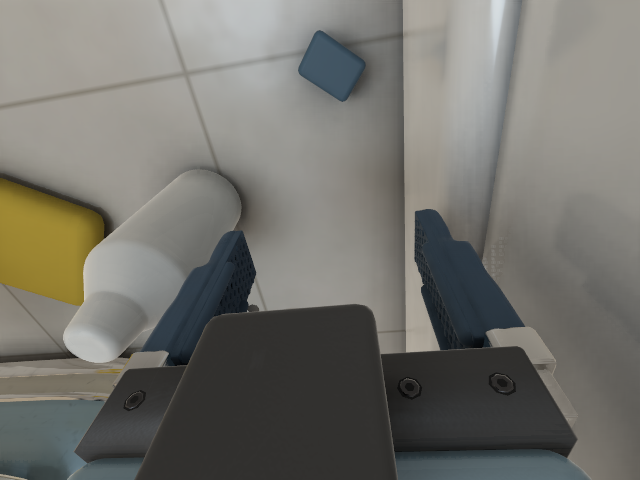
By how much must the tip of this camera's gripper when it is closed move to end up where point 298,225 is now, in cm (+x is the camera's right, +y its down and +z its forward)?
(-2.7, -1.7, 16.6)

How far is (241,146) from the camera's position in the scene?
0.282 metres

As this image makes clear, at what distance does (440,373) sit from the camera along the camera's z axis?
6.5 cm

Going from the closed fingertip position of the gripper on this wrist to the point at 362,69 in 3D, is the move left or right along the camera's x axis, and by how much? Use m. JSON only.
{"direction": "right", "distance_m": 0.024}

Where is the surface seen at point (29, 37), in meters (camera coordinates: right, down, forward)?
(-0.228, -0.159, 0.244)

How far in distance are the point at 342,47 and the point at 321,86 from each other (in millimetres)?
27

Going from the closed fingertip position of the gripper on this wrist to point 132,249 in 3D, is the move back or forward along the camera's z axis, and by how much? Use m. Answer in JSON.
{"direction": "forward", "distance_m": 0.025}

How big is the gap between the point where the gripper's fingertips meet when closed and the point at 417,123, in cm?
10.4

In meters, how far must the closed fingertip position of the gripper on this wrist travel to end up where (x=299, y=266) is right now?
0.199

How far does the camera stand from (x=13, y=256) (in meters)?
0.319

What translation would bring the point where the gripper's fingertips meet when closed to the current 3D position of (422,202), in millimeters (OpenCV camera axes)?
(64, -27, 50)

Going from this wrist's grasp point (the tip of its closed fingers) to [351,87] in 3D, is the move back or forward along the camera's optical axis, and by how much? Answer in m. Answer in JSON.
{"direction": "forward", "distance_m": 0.058}

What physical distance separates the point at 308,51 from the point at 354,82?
0.036 meters

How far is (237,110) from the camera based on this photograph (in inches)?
10.46

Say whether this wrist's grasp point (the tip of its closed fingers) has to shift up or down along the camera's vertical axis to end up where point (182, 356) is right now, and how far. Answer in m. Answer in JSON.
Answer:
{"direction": "down", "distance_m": 0.033}

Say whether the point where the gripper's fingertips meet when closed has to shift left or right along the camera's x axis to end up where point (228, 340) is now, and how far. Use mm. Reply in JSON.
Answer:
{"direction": "left", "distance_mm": 20}

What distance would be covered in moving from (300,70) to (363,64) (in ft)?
0.140

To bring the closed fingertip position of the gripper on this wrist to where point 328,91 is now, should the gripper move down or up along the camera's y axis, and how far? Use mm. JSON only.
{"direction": "up", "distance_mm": 107}

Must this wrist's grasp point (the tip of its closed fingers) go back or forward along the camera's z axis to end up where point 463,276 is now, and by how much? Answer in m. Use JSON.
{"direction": "back", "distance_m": 0.056}

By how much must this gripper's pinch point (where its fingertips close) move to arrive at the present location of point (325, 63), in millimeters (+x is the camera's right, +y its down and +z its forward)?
(-1, -121, 51)
